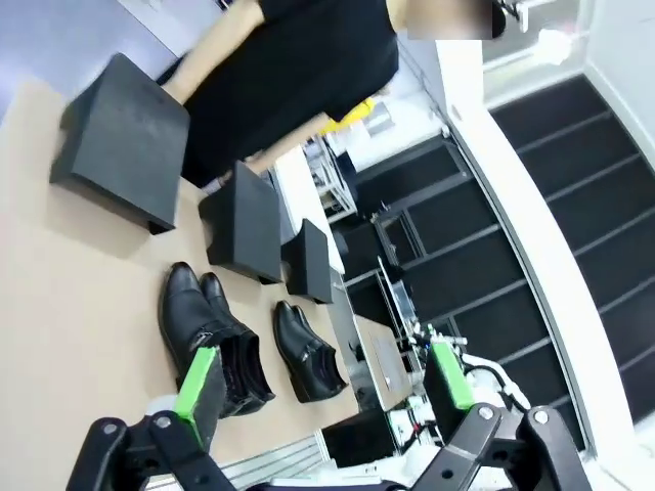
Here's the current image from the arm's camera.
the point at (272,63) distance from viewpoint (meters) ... 0.8
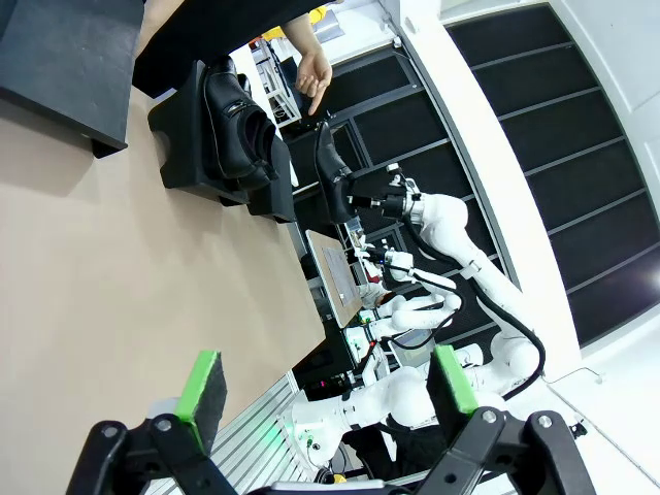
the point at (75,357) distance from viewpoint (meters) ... 0.3
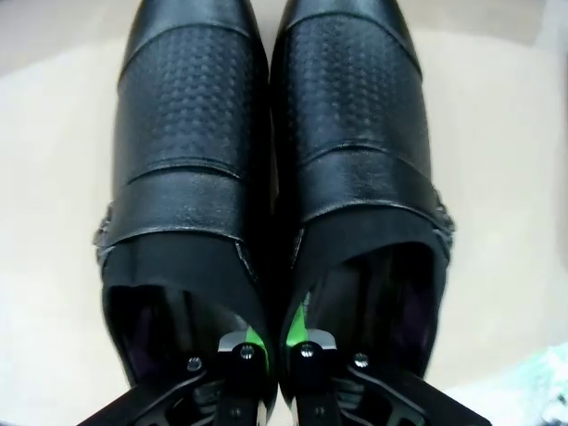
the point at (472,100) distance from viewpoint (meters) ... 0.2
